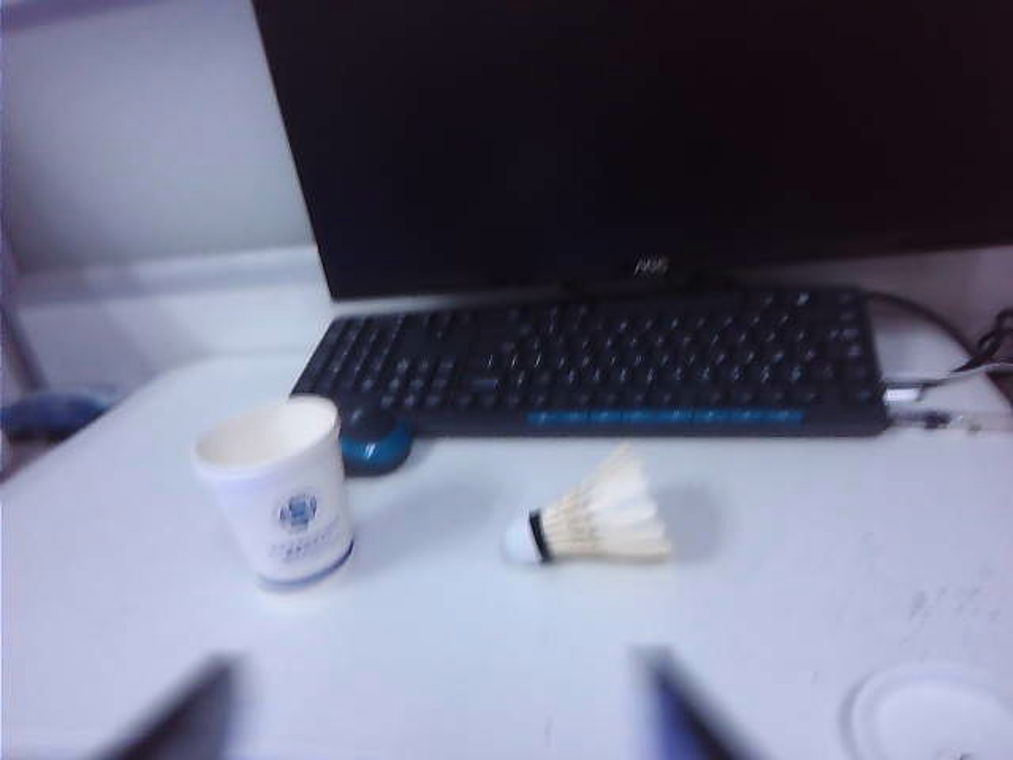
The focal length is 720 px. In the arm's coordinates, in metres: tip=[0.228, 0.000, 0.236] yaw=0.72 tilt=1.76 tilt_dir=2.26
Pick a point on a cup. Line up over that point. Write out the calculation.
Cup: pixel (269, 463)
Where the gripper would land: below the image
Error right in the image ≈ -0.127 m
Error up in the image ≈ 0.233 m
Image right, in the arm's axes = (cos(yaw), sin(yaw)) = (cos(0.72), sin(0.72)) = (0.752, 0.659)
Image up, in the arm's axes = (-sin(yaw), cos(yaw)) = (-0.659, 0.752)
Move = error right × image right + error up × image up = -0.127 × (0.752, 0.659) + 0.233 × (-0.659, 0.752) = (-0.249, 0.092) m
New position = tip + move = (0.228, 0.000) + (-0.249, 0.092) = (-0.021, 0.092) m
Distance to move = √((-0.249)² + 0.092²) = 0.265 m
Lined up already (within 0.02 m)? 0.265 ≥ 0.02, so no
